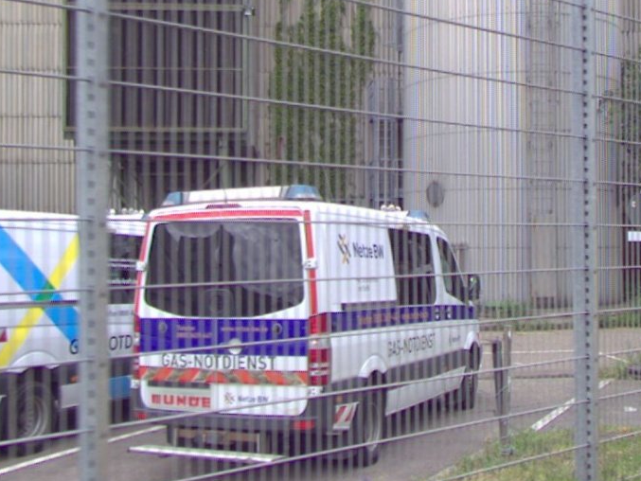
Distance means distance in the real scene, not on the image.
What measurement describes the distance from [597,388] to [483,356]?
364 cm

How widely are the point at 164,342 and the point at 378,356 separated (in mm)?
1964

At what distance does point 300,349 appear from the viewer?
310 inches

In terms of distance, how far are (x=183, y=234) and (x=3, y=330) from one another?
21.6ft

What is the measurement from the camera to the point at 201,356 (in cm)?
822

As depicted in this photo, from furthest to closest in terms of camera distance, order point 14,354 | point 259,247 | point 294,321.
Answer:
point 14,354
point 294,321
point 259,247

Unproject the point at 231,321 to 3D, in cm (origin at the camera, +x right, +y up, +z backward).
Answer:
(-76, -66, -811)

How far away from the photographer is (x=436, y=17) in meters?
3.75

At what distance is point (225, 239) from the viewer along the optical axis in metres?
3.05

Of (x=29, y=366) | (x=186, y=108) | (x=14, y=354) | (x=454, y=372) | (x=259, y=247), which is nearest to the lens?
(x=259, y=247)

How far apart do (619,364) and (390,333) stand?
302 inches

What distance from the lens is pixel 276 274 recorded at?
10.5 ft

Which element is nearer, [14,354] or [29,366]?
[14,354]

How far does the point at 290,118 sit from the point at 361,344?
2380cm

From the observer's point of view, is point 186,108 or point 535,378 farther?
point 186,108

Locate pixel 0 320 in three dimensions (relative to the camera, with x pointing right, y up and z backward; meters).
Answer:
(-3.63, -0.87, -10.79)

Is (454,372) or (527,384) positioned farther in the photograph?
(527,384)

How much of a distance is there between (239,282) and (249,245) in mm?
125

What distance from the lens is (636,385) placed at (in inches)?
542

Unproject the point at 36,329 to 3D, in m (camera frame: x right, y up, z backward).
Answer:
(-2.82, -0.86, -9.41)

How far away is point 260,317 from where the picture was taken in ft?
26.2

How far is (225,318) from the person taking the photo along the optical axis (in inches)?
320

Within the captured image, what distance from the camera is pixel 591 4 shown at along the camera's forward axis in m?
4.41
